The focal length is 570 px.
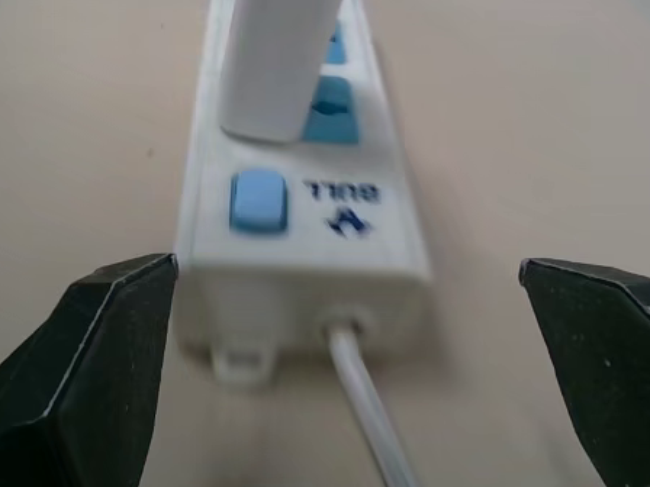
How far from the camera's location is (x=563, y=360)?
0.092m

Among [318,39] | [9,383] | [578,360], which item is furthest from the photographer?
[318,39]

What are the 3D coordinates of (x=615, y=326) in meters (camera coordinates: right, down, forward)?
(0.039, 0.011, 0.077)

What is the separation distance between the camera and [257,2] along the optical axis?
12.0cm

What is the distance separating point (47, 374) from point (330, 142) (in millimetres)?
103

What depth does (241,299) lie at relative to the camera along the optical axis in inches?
4.88

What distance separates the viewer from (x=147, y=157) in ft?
0.581

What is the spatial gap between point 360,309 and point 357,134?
5.1 cm

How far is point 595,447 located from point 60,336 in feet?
0.243

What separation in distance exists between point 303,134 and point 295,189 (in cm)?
2.0

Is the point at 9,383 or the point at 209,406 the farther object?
the point at 209,406

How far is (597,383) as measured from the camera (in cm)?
8.3

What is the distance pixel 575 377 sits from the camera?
8.9 cm

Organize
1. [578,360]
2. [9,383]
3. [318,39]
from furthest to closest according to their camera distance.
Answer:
[318,39] → [578,360] → [9,383]

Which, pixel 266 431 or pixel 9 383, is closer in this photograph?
pixel 9 383

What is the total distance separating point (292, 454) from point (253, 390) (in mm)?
17

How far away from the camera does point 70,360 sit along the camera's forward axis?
0.205 ft

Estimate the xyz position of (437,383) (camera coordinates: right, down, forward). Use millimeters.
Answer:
(27, 34, 141)

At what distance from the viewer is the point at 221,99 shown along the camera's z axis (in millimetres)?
140

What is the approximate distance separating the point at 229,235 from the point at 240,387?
1.51 inches

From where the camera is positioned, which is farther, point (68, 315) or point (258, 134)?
point (258, 134)

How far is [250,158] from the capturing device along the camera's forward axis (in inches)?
5.49

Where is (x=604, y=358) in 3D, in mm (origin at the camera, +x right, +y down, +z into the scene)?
(38, 16, 81)
